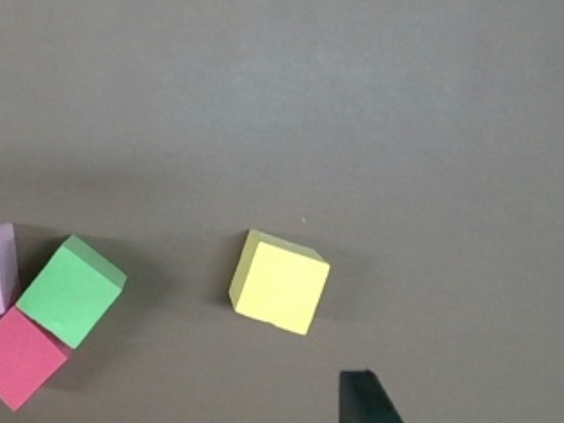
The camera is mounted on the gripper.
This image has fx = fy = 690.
Before the grasp: does the green cube @ 75,288 fit within a 10 centimetres grip aperture?
Answer: yes
